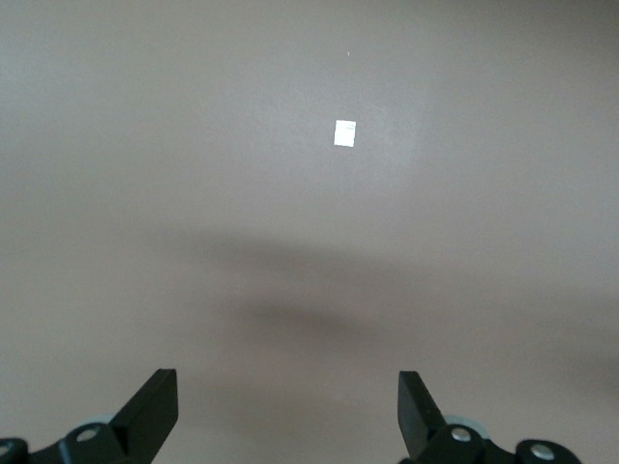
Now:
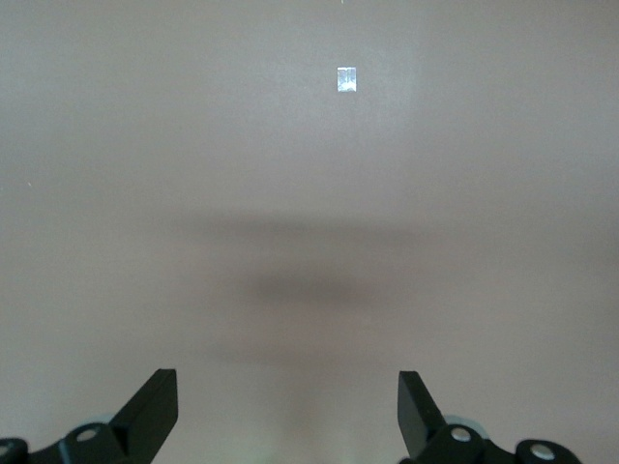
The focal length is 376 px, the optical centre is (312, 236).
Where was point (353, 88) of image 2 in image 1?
[350, 143]
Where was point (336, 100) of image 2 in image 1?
[330, 153]
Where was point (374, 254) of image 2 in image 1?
[355, 323]
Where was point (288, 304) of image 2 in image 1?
[254, 367]
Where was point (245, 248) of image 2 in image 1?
[213, 300]
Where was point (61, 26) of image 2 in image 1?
[48, 42]
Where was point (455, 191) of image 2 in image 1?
[449, 265]
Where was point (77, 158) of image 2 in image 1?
[44, 179]
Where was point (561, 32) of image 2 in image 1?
[574, 113]
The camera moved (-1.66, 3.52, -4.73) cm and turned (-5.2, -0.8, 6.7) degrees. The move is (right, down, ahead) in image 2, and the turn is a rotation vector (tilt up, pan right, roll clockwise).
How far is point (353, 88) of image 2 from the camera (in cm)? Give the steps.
Same point in image 1: (350, 143)
Lens distortion: small
Without the rotation = (350, 143) rotated by (5.2, 0.8, -6.7) degrees = (343, 102)
Shift in y = 102 - 88 = 14 px
Pixels from centre = 102 - 236 = -134 px
Depth = (focal length * move down - pixels from centre * move ahead) / shift = (376 * 3.52 - (-134) * (-4.73)) / 14 = (1323.52 - 633.82) / 14 = 689.7 / 14 = 49.3 cm
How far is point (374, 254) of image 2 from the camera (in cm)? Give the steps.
Same point in image 1: (355, 323)
Lens distortion: small
Without the rotation = (355, 323) rotated by (5.2, 0.8, -6.7) degrees = (367, 282)
Shift in y = 282 - 254 = 28 px
Pixels from centre = 282 - 236 = 46 px
Depth = (focal length * move down - pixels from centre * move ahead) / shift = (376 * 3.52 - 46 * (-4.73)) / 28 = (1323.52 - (-217.58)) / 28 = 1541.1 / 28 = 55.0 cm
